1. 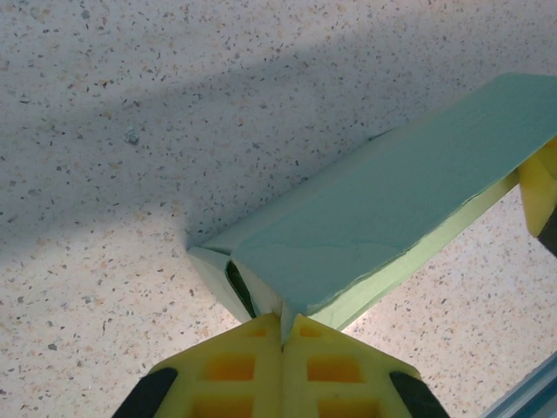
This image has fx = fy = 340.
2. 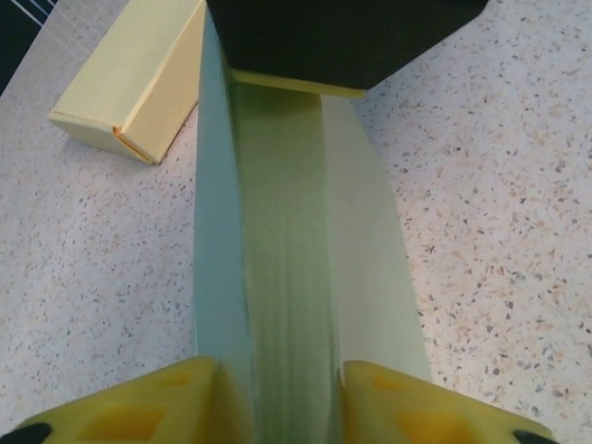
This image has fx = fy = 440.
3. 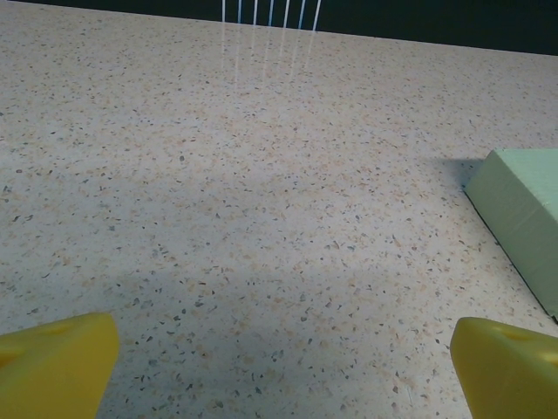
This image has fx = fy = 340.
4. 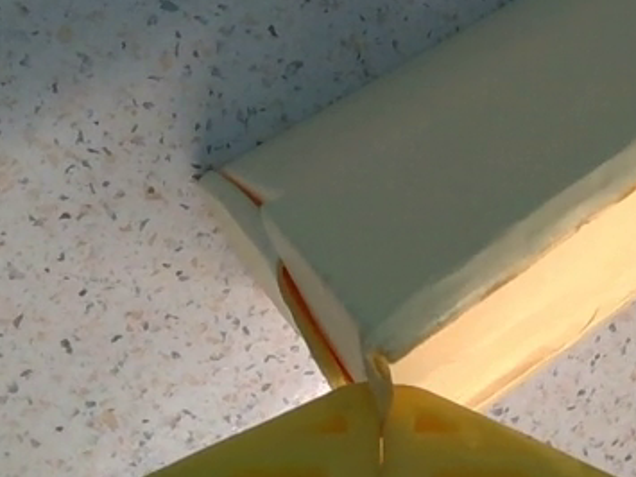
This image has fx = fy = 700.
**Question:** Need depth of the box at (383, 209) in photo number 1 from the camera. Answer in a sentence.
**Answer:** The camera is separated from the box at (383, 209) in photo number 1 by 10.2 centimeters.

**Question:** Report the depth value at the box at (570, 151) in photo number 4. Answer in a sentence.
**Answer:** The camera's distance to the box at (570, 151) in photo number 4 comes out to 9.9 centimeters.

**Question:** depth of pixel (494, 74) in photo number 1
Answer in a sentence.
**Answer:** Pixel (494, 74) in photo number 1 appears at a camera distance of 29.2 centimeters.

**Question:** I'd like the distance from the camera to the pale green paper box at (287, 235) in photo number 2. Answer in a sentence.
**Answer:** The depth at the pale green paper box at (287, 235) in photo number 2 is 10.8 centimeters.

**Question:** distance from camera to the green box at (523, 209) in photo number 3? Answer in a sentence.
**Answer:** The photo places the green box at (523, 209) in photo number 3 at a depth of 20.6 centimeters.

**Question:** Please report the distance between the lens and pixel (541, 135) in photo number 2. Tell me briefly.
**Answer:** The depth of pixel (541, 135) in photo number 2 is 20.3 centimeters.

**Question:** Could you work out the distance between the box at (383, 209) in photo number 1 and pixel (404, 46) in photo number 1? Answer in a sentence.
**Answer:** Taking depth into account, the box at (383, 209) in photo number 1 and pixel (404, 46) in photo number 1 are 21.2 centimeters apart.

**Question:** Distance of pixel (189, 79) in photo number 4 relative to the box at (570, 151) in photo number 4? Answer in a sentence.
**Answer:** Pixel (189, 79) in photo number 4 lies at a distance from the box at (570, 151) in photo number 4 of about 12.4 centimeters.

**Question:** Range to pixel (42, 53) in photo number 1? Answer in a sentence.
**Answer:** Pixel (42, 53) in photo number 1 appears at a camera distance of 17.7 centimeters.

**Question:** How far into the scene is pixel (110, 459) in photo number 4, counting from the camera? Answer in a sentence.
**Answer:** Looking through the camera, pixel (110, 459) in photo number 4 is about 20.8 centimeters away.

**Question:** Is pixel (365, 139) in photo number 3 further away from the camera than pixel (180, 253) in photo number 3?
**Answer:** Yep.

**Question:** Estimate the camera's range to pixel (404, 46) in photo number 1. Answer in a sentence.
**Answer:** From where the picture was taken, pixel (404, 46) in photo number 1 is about 26.0 centimeters away.

